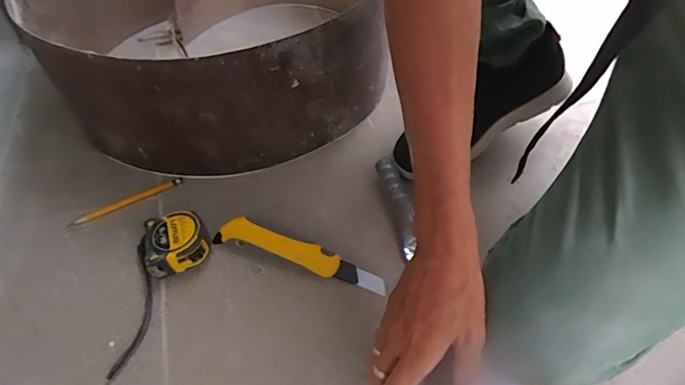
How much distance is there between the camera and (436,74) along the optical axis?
327 mm

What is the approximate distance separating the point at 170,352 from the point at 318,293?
0.521 feet

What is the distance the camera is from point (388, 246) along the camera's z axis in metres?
0.514

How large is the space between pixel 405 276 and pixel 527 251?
10.2 centimetres

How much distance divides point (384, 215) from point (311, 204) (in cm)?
9.3

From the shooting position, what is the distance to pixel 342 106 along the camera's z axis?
23.27 inches

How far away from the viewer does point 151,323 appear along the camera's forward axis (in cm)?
46.2

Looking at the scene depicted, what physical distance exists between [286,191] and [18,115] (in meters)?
0.445

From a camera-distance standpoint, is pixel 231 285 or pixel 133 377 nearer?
pixel 133 377

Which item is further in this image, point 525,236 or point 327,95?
point 327,95

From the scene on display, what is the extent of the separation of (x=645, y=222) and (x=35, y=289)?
58.7 cm

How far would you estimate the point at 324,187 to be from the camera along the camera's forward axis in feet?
1.900

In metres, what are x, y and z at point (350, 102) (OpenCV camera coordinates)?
(0.011, -0.122, 0.598)

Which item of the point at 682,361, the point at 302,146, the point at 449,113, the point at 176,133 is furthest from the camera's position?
the point at 302,146

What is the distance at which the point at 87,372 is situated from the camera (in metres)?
0.435

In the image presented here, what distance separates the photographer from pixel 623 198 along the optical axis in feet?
1.074

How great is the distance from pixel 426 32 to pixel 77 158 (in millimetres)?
532

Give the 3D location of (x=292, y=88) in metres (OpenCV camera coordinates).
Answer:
(-0.058, -0.121, 0.513)

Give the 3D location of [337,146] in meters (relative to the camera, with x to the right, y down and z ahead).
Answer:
(-0.007, -0.066, 0.626)

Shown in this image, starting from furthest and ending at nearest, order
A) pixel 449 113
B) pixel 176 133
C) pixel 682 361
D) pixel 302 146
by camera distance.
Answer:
pixel 302 146 > pixel 176 133 > pixel 682 361 > pixel 449 113

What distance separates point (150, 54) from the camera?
79.0cm

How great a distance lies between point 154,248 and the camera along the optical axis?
47.3 centimetres

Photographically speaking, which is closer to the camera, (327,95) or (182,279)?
(182,279)
